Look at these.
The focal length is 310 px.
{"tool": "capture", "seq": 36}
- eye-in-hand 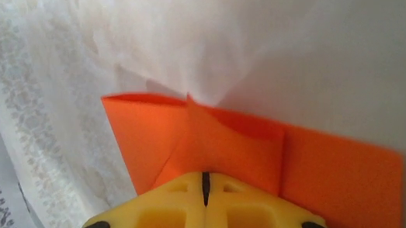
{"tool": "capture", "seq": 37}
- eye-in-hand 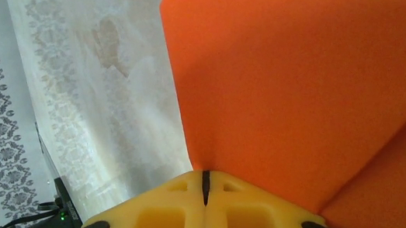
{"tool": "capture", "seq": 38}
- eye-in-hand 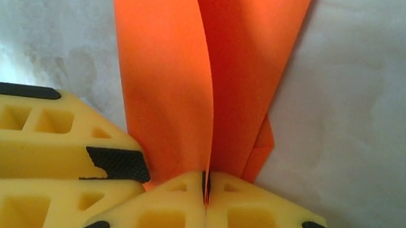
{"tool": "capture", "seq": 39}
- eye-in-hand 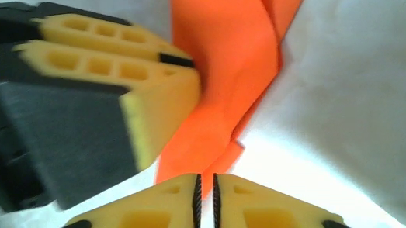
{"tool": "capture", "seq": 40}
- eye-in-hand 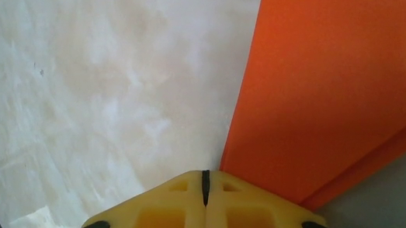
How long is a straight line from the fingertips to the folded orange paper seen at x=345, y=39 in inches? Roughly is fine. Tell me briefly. It's 2 in.
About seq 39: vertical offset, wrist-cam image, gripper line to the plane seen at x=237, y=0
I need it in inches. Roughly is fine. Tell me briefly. Just 2 in up.
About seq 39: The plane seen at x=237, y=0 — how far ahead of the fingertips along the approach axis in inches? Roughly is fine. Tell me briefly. Looks like 2 in.
